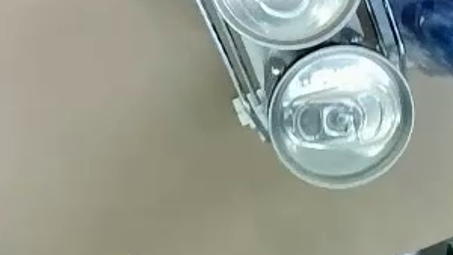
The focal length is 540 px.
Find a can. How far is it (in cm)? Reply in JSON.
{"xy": [342, 104], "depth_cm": 18.8}
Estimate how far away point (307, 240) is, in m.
0.353
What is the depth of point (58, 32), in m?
0.303
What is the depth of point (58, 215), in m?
0.343
